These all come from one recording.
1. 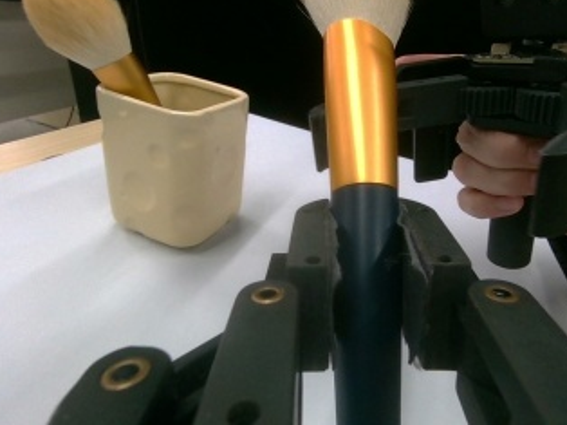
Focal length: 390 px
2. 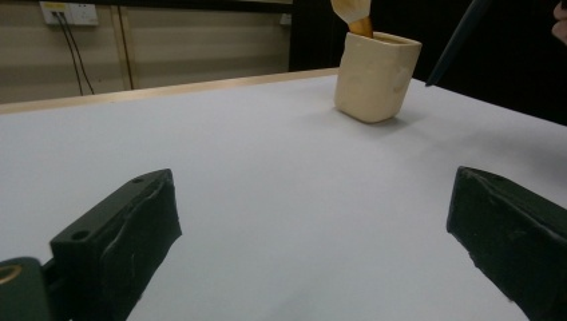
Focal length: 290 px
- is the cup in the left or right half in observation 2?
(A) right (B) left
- (A)
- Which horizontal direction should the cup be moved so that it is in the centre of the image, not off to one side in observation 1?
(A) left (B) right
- (B)
